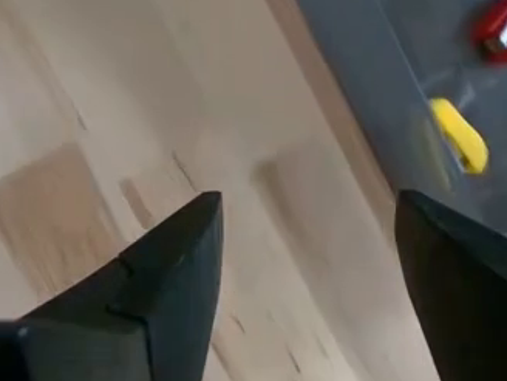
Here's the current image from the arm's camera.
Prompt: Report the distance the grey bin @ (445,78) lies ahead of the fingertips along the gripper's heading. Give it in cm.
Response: ~14 centimeters.

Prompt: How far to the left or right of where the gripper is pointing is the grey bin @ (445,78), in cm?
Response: 8 centimeters to the right.

